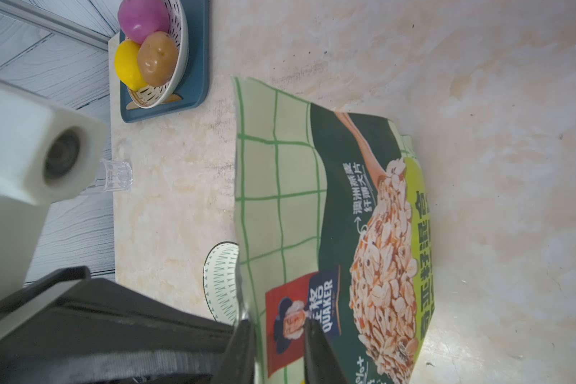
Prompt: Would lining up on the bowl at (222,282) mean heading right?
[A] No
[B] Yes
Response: A

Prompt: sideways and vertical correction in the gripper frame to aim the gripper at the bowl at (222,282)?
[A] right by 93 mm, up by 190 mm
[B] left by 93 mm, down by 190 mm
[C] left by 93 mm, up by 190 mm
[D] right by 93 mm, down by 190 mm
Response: B

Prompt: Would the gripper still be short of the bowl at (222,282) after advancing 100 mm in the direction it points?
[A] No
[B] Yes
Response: B

